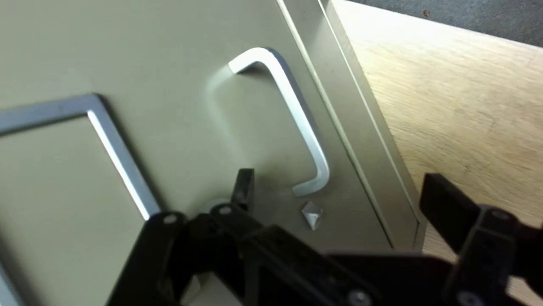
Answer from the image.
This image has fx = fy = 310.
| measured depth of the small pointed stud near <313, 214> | 206 millimetres. |
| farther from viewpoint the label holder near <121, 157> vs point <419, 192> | Point <419, 192>. |
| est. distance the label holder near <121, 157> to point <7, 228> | 41 millimetres. |
